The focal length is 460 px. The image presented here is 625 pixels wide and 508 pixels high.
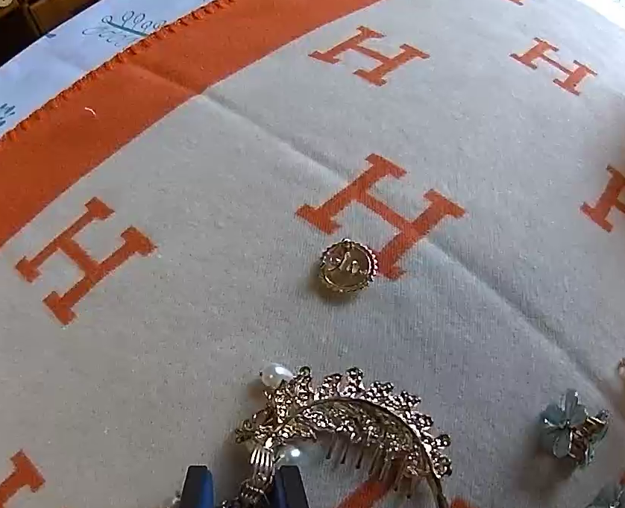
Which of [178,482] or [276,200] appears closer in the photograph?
[178,482]

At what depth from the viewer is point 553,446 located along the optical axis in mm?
121

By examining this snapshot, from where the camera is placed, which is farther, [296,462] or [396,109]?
[396,109]

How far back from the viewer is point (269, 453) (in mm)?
121

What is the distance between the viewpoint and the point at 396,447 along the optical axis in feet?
0.405

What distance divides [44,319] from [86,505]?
0.072 meters

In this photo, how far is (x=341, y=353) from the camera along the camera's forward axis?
0.141 m

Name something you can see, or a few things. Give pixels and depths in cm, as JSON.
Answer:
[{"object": "gold round brooch", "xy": [346, 266], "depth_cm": 15.3}, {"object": "gold rhinestone hair comb", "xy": [350, 434], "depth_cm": 12.6}]

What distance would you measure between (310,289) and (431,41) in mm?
176

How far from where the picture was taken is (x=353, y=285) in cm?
15.0

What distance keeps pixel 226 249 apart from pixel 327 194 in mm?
44

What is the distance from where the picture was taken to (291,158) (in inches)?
7.31

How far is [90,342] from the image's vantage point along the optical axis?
0.143 metres

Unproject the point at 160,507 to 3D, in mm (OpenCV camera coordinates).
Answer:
(-44, 74, 114)

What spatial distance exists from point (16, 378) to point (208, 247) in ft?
0.283

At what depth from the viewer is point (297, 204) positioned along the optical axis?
172 millimetres

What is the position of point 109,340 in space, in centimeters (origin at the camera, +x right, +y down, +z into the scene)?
(-6.9, 2.8, 14.4)
